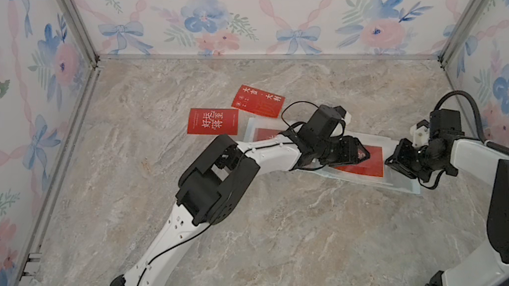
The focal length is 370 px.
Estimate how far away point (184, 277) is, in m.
0.811
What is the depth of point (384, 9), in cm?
112.9
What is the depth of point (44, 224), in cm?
90.1
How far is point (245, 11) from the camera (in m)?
1.132
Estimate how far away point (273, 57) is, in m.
1.251
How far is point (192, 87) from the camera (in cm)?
115.6
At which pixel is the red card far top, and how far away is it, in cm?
(247, 98), 111.5 cm
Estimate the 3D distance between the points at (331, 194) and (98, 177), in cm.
60.2
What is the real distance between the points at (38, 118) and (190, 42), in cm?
50.2
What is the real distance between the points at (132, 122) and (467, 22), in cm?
104.0
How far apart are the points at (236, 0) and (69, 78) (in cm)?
56.6
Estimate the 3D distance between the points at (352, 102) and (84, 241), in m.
0.809
